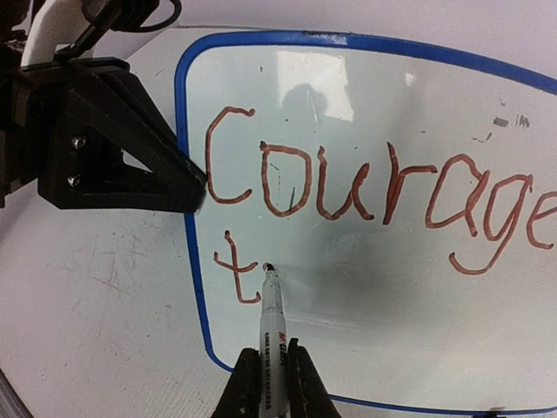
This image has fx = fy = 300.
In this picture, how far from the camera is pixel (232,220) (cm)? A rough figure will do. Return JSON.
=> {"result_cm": 14}
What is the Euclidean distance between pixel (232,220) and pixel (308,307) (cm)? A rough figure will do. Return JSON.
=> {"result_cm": 6}
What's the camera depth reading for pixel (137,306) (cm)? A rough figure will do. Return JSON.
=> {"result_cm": 26}
